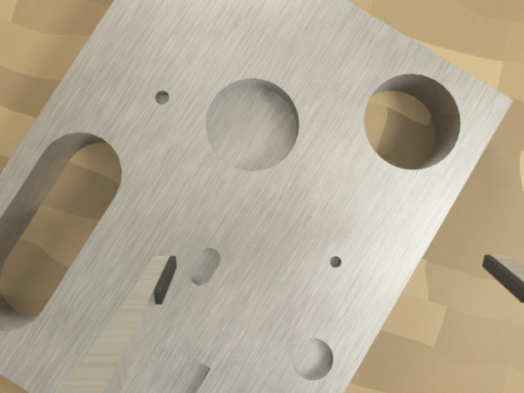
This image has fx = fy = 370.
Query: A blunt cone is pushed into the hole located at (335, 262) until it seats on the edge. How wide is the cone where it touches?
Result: 5 mm.
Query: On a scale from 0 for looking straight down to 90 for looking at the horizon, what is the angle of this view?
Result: 3°.
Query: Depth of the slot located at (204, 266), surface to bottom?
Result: 5 mm.
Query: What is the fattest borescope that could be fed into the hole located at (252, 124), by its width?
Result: 40 mm.
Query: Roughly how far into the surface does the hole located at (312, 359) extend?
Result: 5 mm.
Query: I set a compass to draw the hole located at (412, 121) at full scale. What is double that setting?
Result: 42 mm.
